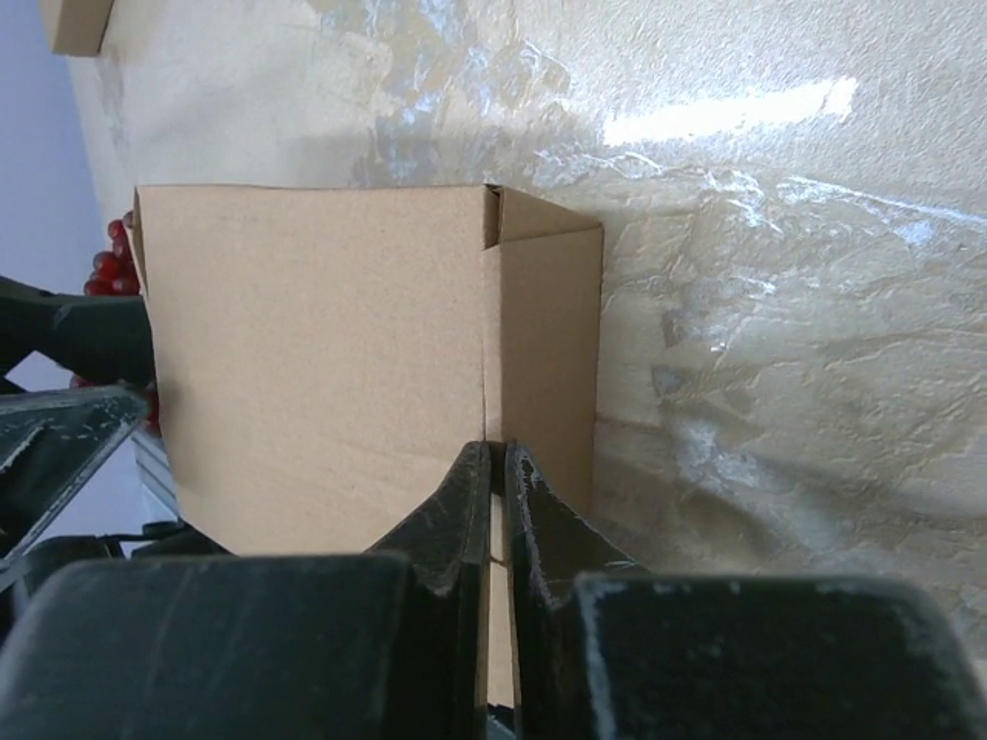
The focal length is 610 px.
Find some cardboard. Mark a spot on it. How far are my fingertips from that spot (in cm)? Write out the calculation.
Where the fingertips would meet: at (500, 452), depth ≈ 14.9 cm
Cardboard: at (80, 31), depth ≈ 46.1 cm
Forward = object depth − fingertip depth = 46.1 − 14.9 = 31.2 cm
Right of the fingertips ≈ -32.5 cm
Down from the fingertips ≈ -28.5 cm
Straight-line distance = √(forward² + right² + down²) = √(31.2² + (-32.5)² + (-28.5)²) = 53.3 cm
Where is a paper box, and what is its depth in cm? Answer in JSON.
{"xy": [347, 335], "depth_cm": 16.6}
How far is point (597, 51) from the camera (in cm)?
15.9
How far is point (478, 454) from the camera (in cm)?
13.1
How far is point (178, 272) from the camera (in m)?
0.22
